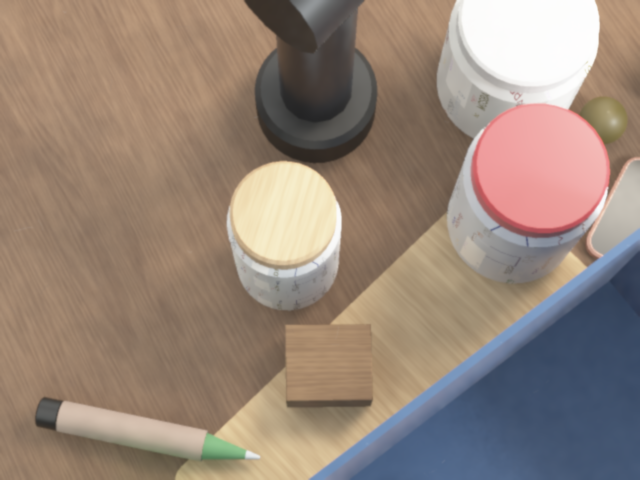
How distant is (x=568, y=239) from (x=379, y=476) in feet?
0.597

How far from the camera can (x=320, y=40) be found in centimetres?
60.2

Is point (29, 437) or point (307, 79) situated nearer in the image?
point (307, 79)

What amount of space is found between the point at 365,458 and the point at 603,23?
1.127 feet

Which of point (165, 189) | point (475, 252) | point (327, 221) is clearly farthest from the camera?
point (165, 189)

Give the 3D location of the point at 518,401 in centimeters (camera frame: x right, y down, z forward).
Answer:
(11.9, 9.7, 75.2)

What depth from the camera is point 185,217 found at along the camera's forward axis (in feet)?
2.572

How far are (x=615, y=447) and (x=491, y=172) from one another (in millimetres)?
195

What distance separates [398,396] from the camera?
0.754 metres

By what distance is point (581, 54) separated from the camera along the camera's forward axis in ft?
2.313

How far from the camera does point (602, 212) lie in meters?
0.778

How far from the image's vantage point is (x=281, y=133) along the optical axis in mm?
763

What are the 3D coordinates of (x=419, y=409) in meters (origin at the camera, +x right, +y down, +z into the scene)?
(0.048, 0.082, 0.604)

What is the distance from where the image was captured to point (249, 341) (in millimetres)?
764

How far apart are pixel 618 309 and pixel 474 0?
0.688 ft

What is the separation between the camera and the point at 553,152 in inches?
26.58

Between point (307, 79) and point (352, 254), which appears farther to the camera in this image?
point (352, 254)
